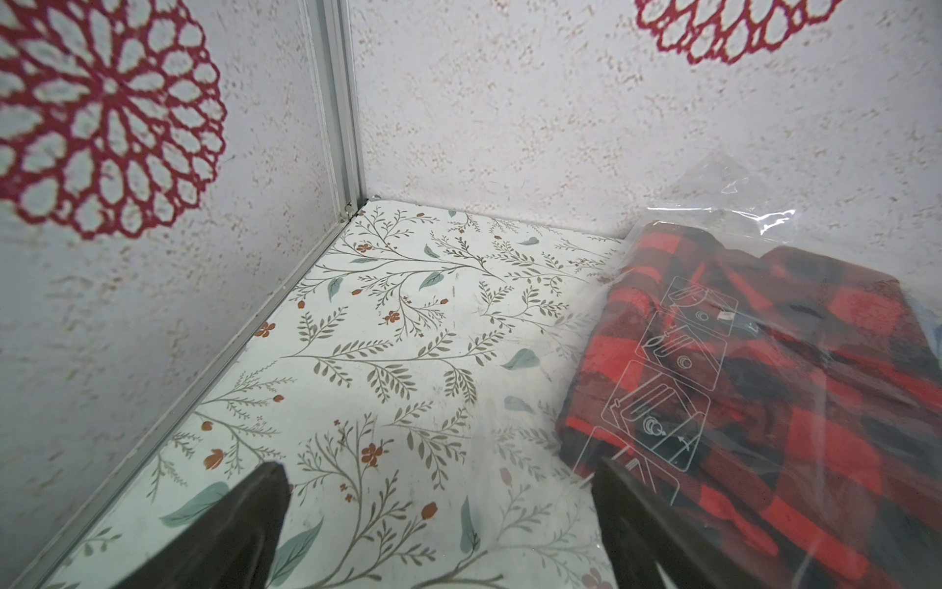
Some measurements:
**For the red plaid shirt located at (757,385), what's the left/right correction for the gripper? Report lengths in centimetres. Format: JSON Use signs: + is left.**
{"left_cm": -20.1}

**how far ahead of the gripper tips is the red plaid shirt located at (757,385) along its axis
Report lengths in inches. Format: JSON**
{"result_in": 4.0}

